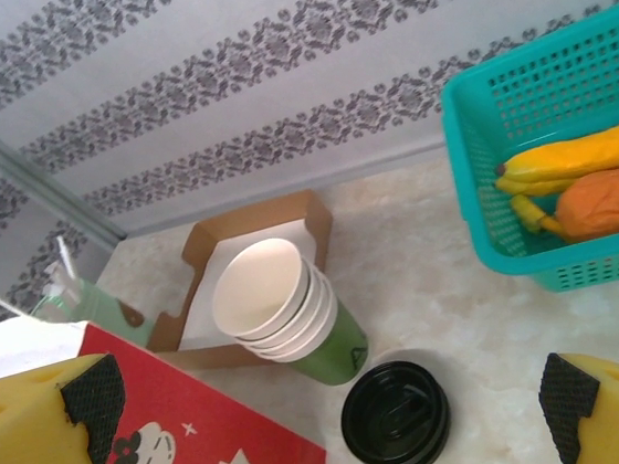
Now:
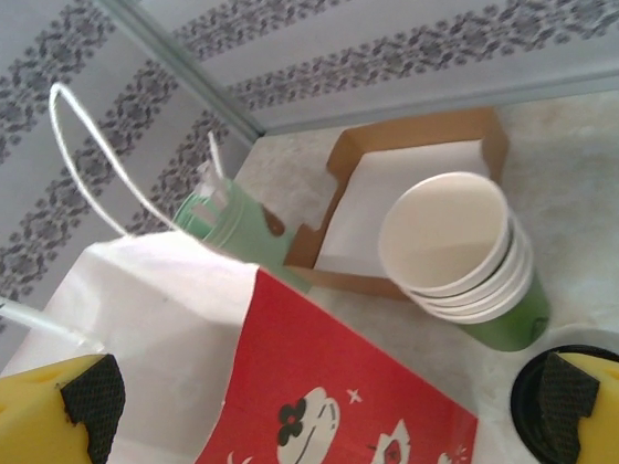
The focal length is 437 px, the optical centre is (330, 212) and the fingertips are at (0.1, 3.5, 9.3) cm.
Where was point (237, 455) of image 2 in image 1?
out of view
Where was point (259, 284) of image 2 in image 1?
[91, 335]
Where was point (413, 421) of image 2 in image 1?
[253, 451]
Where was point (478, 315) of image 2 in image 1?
[297, 350]
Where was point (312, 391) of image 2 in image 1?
[146, 425]
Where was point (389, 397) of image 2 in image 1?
[225, 429]
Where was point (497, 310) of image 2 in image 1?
[312, 343]
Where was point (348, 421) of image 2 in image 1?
[185, 451]
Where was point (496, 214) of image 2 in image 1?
[295, 263]
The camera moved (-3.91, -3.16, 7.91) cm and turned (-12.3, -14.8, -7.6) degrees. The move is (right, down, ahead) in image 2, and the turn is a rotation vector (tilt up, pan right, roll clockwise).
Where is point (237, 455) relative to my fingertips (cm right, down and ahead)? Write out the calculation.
Match in image 1: out of view, so can't triangulate
Depth ≈ 17.3 cm
Right of the camera ≈ -3.8 cm
Down from the camera ≈ 9.8 cm
Offset = (right, down, depth) − fingertips = (-3.8, 9.8, 17.3) − (0.1, 3.5, 9.3) = (-3.9, 6.3, 8.0) cm
Between the fingers? no
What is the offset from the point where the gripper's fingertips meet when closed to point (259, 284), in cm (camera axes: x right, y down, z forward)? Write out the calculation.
Match in image 1: (91, 335)
Lens distortion: small
Without the rotation = (91, 335) rotated by (12.3, 14.8, 7.6) degrees = (220, 210)
Disparity in y = 210 − 284 = -74 px
Pixels from centre = 210 − 212 = -2 px
Depth = (focal length × move down − pixels from centre × move ahead) ÷ disparity = (437 × (-3.16) − (-2) × 7.91) ÷ (-74) = (-1380.92 − (-15.82)) ÷ (-74) = -1365.1 ÷ (-74) = 18.4 cm
Right of the camera = (x − centre x) × depth ÷ focal length = (259 − 330) × 18.4 ÷ 437 = -3.0 cm
Down from the camera = (y − centre y) × depth ÷ focal length = (284 − 212) × 18.4 ÷ 437 = 3.0 cm
Offset = (right, down, depth) − fingertips = (-3.0, 3.0, 18.4) − (0.1, 3.5, 9.3) = (-3.1, -0.5, 9.1) cm
Between the fingers? no
